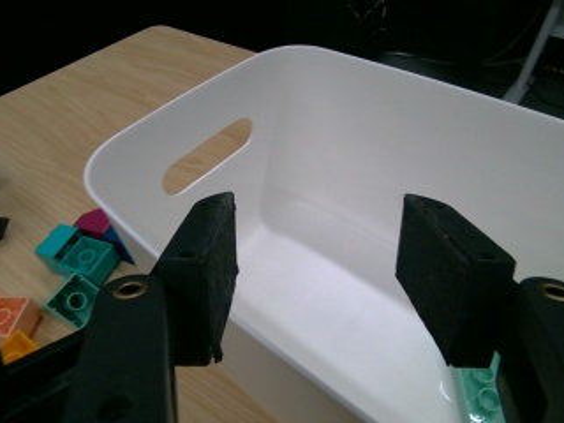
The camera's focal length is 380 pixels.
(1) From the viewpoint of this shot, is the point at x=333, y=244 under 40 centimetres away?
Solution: yep
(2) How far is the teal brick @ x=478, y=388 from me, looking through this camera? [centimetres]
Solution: The depth is 23 centimetres.
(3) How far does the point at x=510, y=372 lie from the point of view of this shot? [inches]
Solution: It's roughly 3 inches from the lens.
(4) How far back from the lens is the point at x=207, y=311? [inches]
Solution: Roughly 3 inches from the viewpoint.
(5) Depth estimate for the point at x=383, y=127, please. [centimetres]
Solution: Depth: 26 centimetres.
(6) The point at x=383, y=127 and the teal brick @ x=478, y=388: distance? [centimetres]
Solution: Best guess: 18 centimetres.
